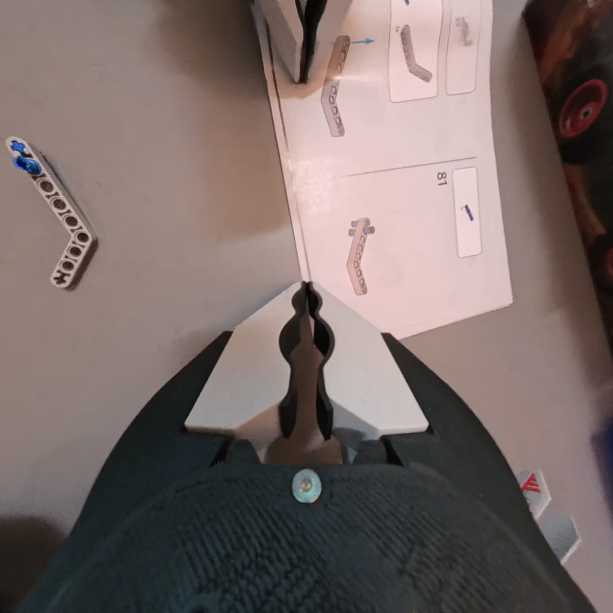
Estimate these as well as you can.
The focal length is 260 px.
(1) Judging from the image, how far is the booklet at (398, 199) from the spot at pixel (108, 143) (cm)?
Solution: 15.7
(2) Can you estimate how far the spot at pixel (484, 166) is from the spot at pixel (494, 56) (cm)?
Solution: 6.2
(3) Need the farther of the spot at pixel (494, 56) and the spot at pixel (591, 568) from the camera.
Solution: spot at pixel (591, 568)
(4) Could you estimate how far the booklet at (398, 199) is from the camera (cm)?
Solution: 15.4
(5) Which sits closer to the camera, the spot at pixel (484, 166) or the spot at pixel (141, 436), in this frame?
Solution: spot at pixel (141, 436)
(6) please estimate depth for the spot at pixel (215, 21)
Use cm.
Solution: 12.9
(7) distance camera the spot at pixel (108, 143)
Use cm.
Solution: 12.9
